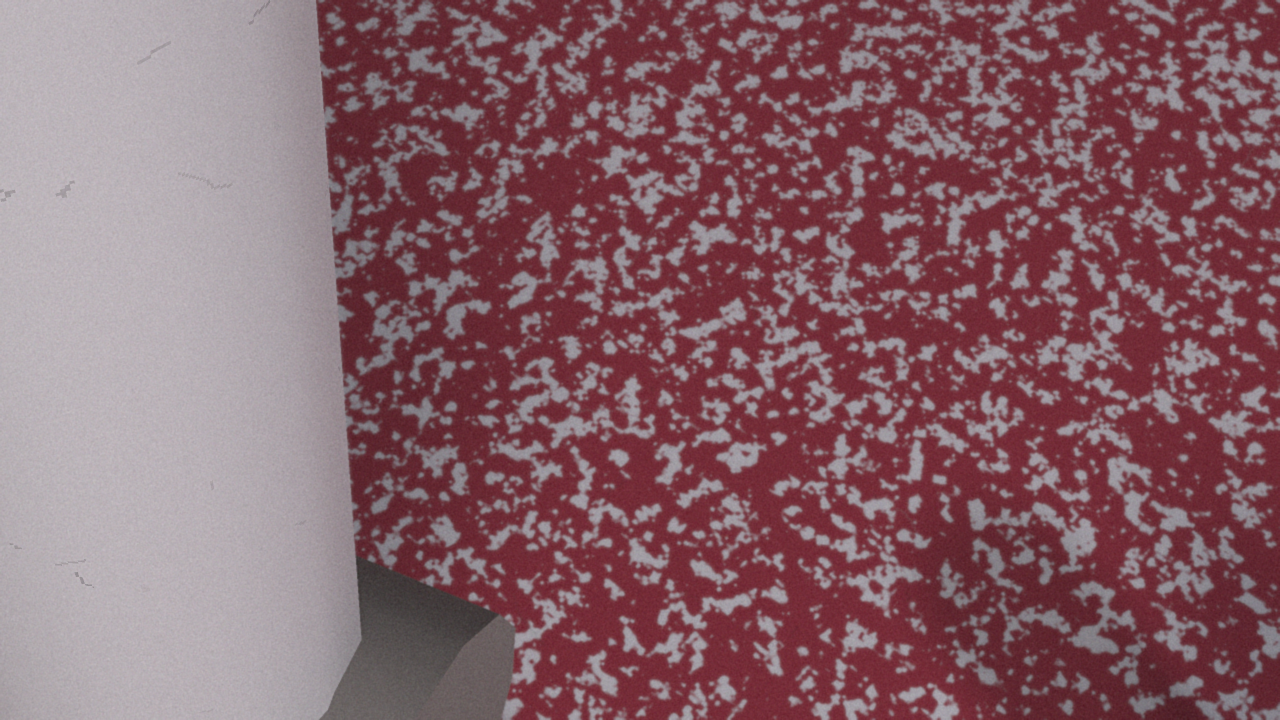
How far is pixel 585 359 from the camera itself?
56.5 cm

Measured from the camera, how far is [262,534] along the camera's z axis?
0.689ft

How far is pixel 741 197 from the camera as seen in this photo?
600mm

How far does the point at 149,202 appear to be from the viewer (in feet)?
0.514

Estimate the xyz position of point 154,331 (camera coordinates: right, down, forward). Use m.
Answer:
(-0.052, -0.003, 0.170)

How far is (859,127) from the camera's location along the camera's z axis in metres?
0.617

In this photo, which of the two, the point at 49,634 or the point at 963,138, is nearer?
the point at 49,634

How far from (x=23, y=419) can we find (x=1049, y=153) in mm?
501

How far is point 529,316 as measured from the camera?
0.573 m

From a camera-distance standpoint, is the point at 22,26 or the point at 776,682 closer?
the point at 22,26

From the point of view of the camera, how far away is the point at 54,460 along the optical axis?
178 millimetres

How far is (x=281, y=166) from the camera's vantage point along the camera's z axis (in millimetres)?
172

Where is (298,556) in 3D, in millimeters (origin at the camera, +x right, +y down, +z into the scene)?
(-48, 27, 221)

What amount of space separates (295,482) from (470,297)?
0.370 meters

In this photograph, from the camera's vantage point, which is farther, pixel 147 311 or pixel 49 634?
pixel 49 634

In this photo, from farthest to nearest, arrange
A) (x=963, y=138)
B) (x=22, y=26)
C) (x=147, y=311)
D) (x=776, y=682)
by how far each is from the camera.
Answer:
(x=963, y=138), (x=776, y=682), (x=147, y=311), (x=22, y=26)

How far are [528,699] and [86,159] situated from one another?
37.6 cm

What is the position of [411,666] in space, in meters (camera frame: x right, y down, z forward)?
(-0.038, 0.051, 0.266)

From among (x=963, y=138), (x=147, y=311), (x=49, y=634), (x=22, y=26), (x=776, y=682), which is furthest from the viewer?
(x=963, y=138)

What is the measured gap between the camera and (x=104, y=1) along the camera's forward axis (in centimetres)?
13.8

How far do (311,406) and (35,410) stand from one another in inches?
1.63

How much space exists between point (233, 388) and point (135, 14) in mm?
56

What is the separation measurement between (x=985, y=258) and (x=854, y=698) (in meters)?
0.177
